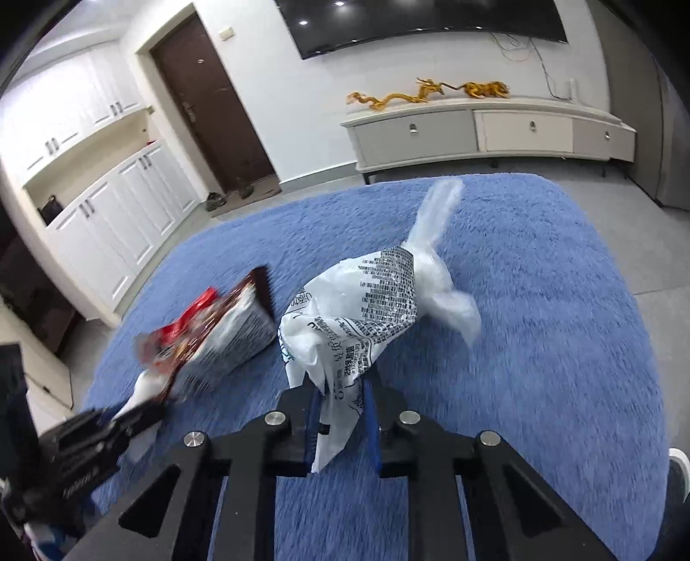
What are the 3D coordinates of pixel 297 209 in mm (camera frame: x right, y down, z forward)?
(-54, -113, 315)

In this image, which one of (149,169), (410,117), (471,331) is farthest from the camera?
(149,169)

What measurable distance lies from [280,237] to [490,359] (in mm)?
240

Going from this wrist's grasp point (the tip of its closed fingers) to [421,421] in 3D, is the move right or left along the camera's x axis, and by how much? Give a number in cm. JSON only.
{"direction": "right", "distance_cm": 2.4}

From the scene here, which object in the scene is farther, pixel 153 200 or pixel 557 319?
pixel 153 200

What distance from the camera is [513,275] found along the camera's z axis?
150 millimetres

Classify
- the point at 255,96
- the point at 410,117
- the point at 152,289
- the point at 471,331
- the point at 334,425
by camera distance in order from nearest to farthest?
the point at 334,425
the point at 471,331
the point at 152,289
the point at 410,117
the point at 255,96

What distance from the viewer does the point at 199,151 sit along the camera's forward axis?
2.020 metres

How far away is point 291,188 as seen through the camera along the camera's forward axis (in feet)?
5.524

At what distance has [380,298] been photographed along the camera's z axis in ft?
0.389

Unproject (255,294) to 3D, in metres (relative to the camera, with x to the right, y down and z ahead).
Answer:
(-0.056, -0.004, 0.169)

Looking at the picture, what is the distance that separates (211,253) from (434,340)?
0.311 meters

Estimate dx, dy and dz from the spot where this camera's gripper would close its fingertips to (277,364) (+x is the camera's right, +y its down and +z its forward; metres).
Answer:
(-0.044, 0.006, 0.041)

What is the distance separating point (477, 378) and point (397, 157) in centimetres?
130.0

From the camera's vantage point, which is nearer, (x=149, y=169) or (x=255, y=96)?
(x=255, y=96)

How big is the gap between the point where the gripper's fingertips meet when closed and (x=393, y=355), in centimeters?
3.4

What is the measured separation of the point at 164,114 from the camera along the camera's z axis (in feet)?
5.043

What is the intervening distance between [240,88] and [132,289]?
1619 millimetres

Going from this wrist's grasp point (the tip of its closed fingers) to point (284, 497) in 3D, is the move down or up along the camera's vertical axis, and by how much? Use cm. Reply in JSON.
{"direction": "down", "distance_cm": 6.7}

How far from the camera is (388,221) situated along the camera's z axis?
23.4 cm

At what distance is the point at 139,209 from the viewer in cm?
159.5

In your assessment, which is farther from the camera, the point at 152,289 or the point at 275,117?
the point at 275,117

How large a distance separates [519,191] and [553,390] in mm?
202

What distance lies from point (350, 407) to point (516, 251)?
15.8cm

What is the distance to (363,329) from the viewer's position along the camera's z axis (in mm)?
112

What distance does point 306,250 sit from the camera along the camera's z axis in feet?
0.811

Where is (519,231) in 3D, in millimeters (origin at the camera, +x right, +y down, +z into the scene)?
(144, -56, 173)
